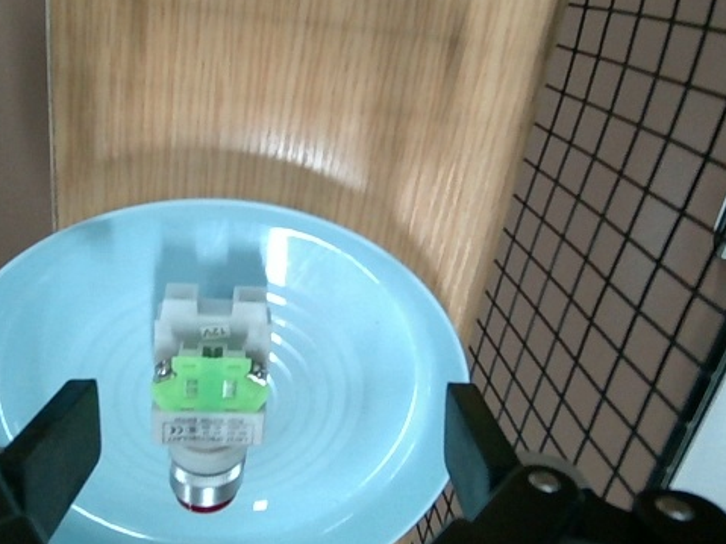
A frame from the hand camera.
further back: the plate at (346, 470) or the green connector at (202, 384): plate
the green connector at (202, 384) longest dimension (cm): 4
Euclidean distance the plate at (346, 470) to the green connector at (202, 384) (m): 0.09
